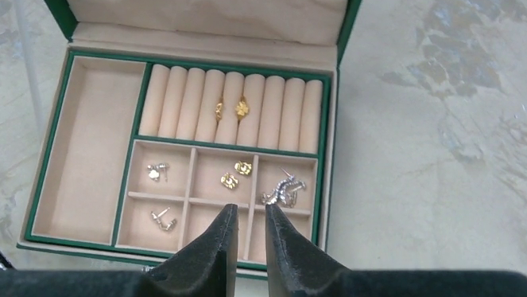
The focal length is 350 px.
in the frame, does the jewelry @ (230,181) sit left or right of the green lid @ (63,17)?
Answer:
right
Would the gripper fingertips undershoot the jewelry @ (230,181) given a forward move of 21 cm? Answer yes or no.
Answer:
no
